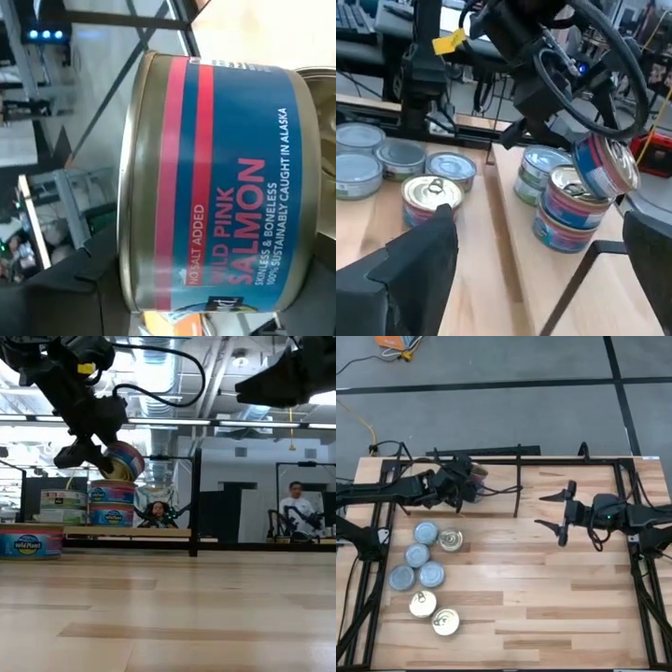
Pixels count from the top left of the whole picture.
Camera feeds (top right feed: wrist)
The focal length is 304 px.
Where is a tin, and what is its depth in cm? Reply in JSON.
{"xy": [606, 166], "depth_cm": 30.5}
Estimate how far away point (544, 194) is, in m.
0.388
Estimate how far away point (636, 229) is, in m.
0.097
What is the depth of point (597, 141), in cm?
30.4
